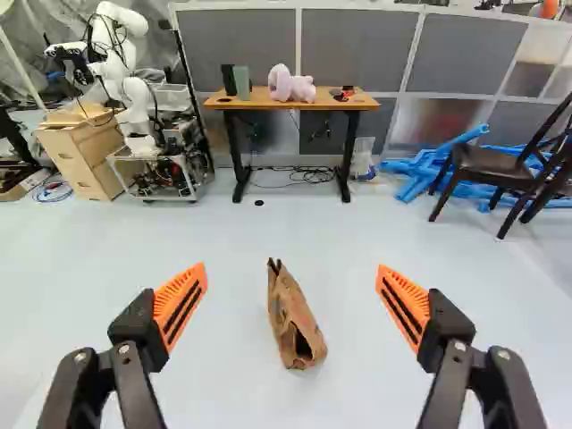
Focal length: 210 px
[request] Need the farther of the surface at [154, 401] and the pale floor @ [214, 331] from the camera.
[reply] The pale floor @ [214, 331]
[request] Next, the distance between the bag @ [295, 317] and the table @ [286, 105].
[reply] 1.18 m
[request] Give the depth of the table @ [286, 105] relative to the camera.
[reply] 1.30 m
